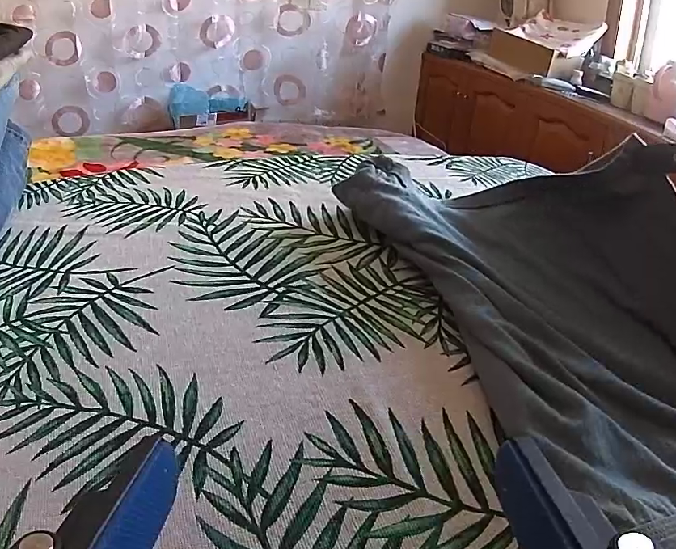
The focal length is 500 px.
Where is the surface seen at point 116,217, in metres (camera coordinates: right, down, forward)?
(-0.150, -0.041, 0.318)

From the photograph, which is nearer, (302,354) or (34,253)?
(302,354)

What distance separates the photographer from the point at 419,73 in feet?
6.96

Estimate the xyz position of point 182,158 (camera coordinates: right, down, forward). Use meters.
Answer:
(-0.370, -0.281, 1.140)

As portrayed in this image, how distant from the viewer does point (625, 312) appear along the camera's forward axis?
25.3 cm

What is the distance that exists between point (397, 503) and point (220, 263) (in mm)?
171

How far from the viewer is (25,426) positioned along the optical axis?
0.16 meters

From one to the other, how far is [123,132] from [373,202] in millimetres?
1795

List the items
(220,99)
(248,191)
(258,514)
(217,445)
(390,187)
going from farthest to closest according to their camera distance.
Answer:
1. (220,99)
2. (248,191)
3. (390,187)
4. (217,445)
5. (258,514)

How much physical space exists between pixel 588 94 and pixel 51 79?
197.8 centimetres

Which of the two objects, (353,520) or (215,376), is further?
(215,376)

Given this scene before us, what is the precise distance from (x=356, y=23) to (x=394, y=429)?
2.04m

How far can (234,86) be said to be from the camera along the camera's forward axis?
1.89 metres

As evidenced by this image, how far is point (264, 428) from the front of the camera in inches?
7.23

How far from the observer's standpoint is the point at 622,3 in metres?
1.50

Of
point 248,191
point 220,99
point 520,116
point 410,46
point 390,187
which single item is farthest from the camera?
point 410,46

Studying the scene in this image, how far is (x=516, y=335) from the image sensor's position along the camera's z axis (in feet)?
0.75

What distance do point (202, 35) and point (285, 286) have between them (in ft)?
5.98

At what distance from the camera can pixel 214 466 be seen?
165mm

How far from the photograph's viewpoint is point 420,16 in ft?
6.53

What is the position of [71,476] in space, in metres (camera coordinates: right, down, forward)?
(-0.095, 0.070, 0.150)

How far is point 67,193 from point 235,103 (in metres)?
1.63

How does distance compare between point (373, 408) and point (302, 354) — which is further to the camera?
point (302, 354)
